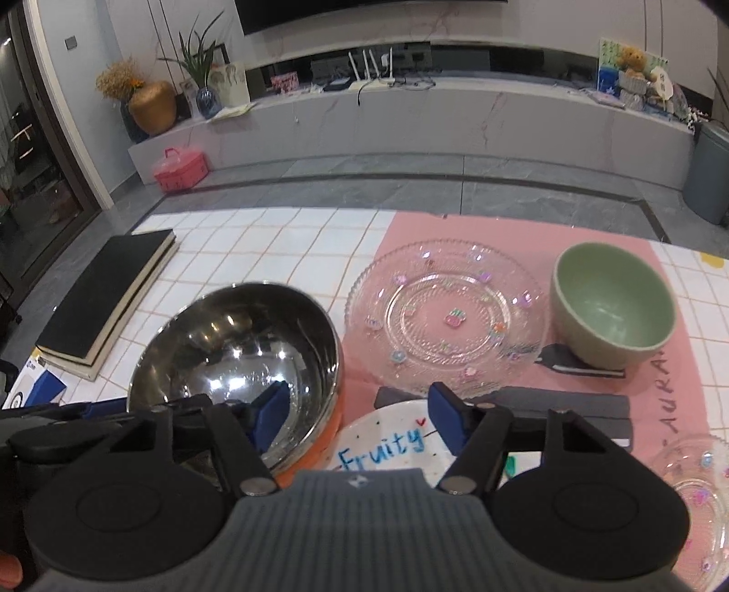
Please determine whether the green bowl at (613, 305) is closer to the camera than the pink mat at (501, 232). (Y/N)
Y
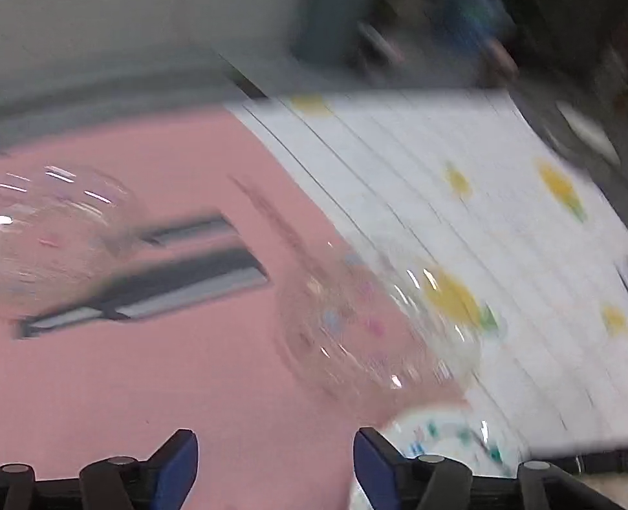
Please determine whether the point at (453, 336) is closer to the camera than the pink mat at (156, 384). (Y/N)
N
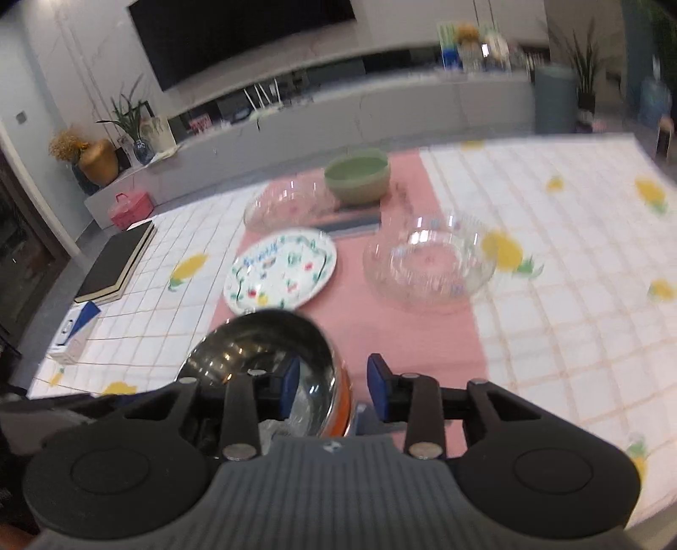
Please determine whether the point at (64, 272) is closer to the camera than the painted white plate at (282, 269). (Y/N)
N
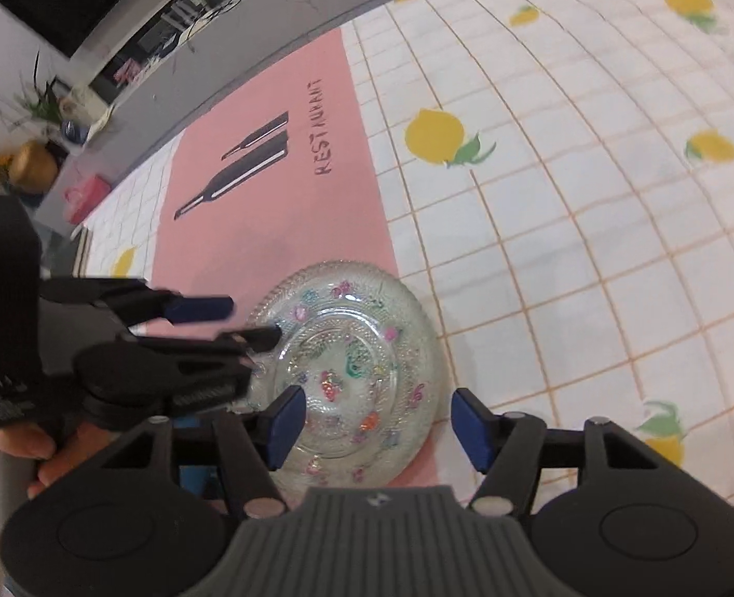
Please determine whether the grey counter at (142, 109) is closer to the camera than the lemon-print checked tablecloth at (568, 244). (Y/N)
N
